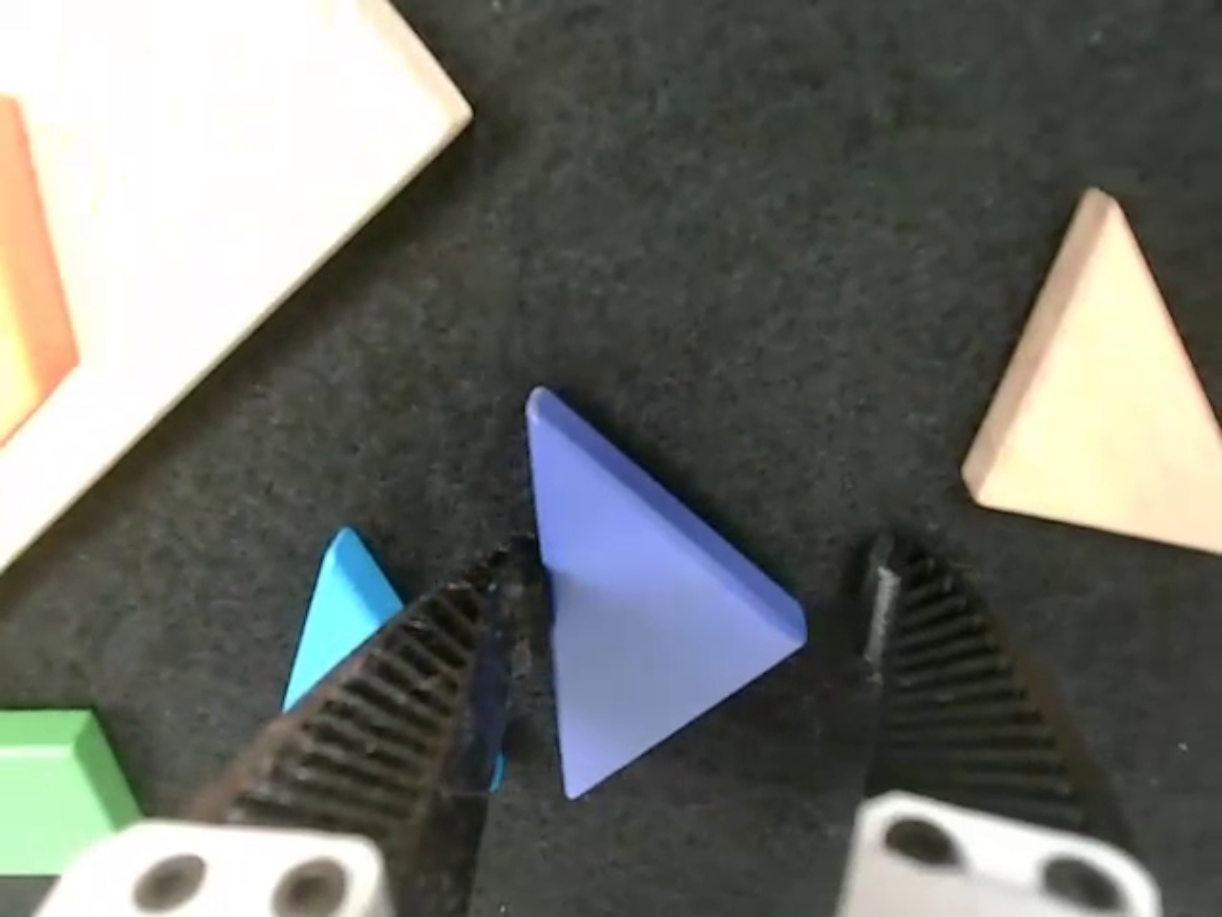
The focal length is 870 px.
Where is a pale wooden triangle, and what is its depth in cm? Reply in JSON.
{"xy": [1100, 384], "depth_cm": 9.8}
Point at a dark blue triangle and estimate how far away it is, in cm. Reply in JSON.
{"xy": [640, 602], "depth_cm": 11.7}
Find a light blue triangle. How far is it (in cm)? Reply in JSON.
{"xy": [344, 602], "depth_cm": 12.1}
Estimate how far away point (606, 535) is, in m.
0.113
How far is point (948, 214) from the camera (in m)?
0.098
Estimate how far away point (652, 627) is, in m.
0.119
